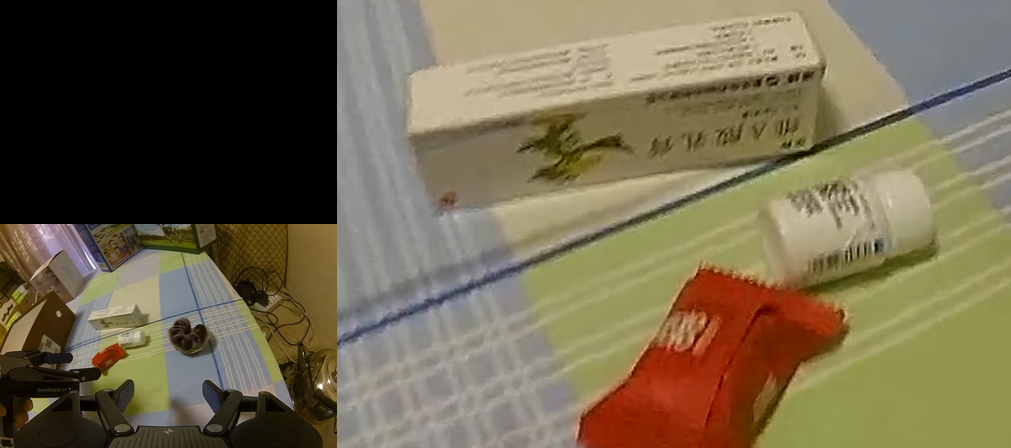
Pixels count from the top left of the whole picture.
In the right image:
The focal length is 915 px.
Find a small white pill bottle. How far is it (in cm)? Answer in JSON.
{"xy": [852, 225], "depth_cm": 25.5}
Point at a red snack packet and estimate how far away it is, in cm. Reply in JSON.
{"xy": [710, 391], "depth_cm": 22.5}
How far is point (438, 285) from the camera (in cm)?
26.6
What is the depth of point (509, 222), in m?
0.280
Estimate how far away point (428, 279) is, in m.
0.267
